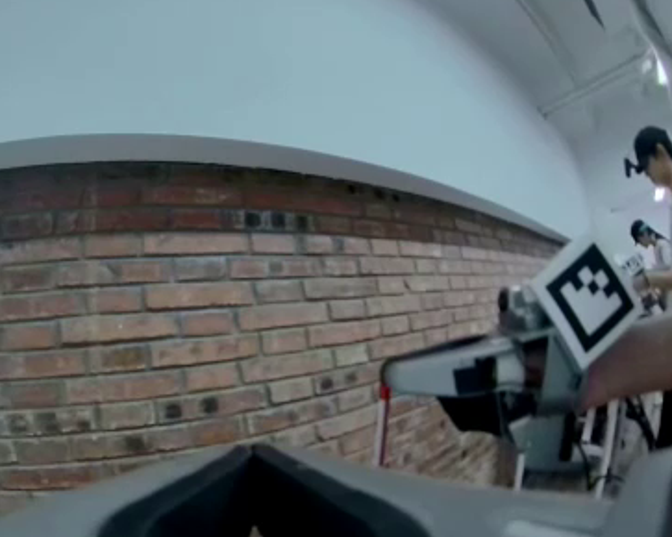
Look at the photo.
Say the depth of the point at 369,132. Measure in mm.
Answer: 688 mm
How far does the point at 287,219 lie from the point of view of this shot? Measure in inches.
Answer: 26.4 in
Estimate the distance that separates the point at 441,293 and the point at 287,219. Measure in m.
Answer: 0.586 m
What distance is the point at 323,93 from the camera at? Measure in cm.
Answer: 62.5 cm
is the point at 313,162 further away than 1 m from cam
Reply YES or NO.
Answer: NO
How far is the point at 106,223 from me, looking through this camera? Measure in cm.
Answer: 42.2 cm
